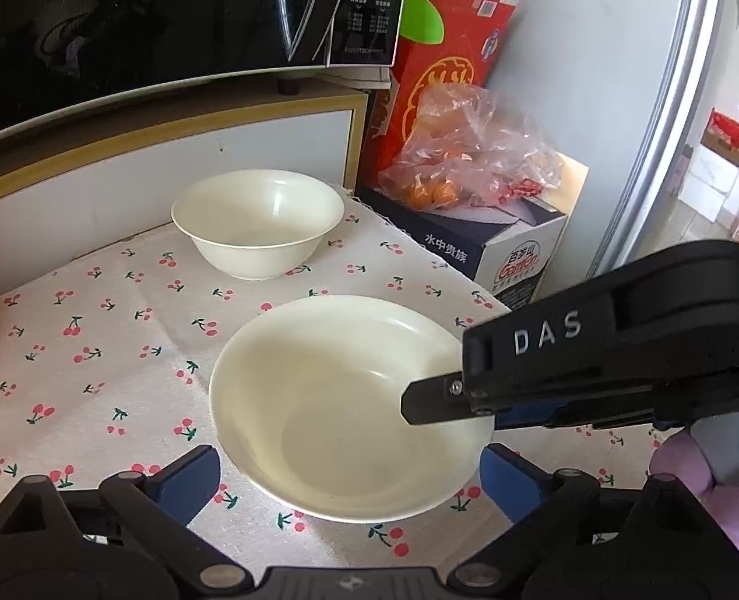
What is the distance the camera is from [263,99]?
35.7cm

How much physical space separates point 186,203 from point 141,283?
0.064 m

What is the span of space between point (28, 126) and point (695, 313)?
312 millimetres

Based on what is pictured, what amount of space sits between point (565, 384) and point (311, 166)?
374 mm

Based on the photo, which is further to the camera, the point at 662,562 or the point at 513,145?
the point at 513,145

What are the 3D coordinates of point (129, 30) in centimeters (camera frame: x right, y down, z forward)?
(-14.5, -17.5, 20.2)

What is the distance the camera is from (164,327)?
9.31 inches

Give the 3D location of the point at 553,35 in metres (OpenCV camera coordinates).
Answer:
(0.301, -0.440, 0.567)

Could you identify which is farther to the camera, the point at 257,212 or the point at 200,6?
the point at 257,212

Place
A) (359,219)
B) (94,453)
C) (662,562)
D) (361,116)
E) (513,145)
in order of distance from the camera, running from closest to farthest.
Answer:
1. (662,562)
2. (94,453)
3. (359,219)
4. (361,116)
5. (513,145)

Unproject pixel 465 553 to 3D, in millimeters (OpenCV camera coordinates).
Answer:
(43, 108, 160)

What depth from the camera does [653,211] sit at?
0.576 meters

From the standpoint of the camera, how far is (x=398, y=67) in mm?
511

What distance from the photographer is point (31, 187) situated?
236 mm

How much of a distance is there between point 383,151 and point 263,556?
0.559 meters

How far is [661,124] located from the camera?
0.500m

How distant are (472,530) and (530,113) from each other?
69.3 centimetres

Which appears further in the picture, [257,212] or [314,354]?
[257,212]

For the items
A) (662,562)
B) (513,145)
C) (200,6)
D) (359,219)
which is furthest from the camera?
(513,145)

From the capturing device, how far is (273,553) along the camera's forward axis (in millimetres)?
149

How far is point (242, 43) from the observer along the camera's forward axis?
0.262 m

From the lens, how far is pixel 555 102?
2.034 ft

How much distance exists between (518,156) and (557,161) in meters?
0.092
